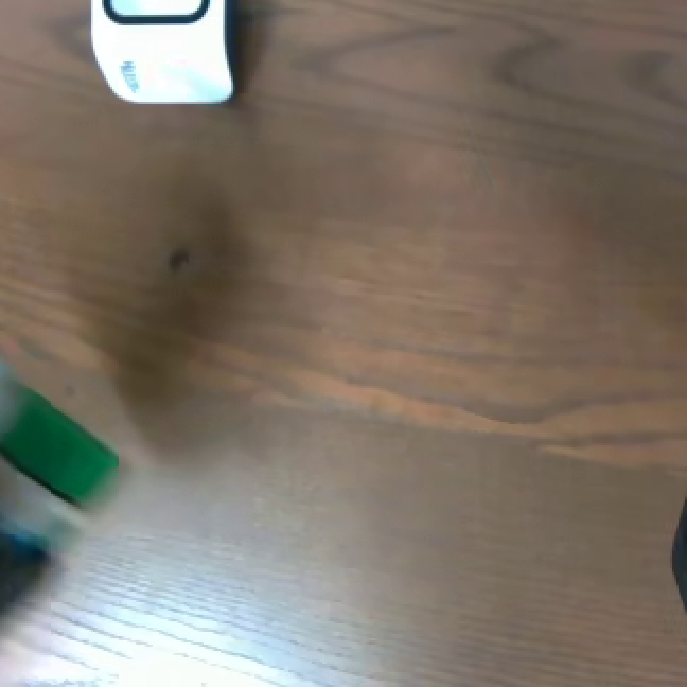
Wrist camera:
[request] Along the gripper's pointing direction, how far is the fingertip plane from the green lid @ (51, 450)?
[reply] Looks like 6.3 inches.
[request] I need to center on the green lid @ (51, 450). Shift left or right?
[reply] My answer: left.
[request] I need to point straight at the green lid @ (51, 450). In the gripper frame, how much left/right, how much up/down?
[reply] Move the gripper 4.3 inches left and 4.0 inches down.
